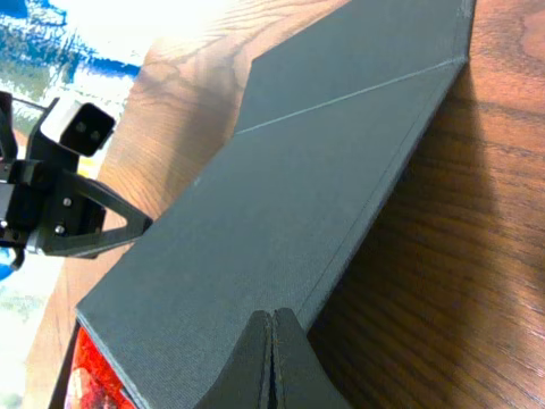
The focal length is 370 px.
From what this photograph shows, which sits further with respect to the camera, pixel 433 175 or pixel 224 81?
pixel 224 81

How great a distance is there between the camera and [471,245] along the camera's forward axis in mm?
136

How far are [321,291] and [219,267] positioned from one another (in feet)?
0.196

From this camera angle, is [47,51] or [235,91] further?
[47,51]

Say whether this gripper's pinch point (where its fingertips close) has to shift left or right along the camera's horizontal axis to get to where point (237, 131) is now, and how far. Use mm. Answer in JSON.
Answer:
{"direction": "left", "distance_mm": 27}

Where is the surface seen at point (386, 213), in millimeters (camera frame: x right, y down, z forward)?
(53, 4, 171)

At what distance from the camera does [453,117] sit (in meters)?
0.158

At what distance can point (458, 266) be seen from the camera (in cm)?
13.8

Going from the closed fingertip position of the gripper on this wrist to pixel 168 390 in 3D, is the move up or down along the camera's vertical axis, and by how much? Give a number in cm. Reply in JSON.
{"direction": "down", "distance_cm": 2.6}

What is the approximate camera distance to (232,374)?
6.5 cm

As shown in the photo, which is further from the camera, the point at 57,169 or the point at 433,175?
the point at 57,169

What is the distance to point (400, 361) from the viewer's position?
144mm

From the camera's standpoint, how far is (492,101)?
147mm

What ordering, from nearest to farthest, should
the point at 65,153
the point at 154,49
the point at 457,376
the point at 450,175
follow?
1. the point at 457,376
2. the point at 450,175
3. the point at 65,153
4. the point at 154,49

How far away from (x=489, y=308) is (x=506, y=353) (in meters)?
0.015

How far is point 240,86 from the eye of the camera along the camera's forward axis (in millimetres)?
347

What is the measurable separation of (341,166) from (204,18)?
46.0 cm

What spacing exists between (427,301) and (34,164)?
0.889 feet

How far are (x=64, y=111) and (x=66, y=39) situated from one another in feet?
2.017

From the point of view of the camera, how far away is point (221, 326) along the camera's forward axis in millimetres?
127

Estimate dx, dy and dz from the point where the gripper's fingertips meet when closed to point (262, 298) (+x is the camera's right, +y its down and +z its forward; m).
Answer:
(-0.002, -0.003, 0.030)

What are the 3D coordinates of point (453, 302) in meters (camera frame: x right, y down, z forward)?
(0.066, 0.036, 0.135)

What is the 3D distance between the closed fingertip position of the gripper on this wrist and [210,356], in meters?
0.034

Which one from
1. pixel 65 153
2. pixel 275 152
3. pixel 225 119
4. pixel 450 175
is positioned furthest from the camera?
pixel 225 119

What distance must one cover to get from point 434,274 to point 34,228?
277mm

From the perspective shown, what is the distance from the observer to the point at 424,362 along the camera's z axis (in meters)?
0.137

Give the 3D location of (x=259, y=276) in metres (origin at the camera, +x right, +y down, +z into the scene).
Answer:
(-0.005, 0.026, 0.135)
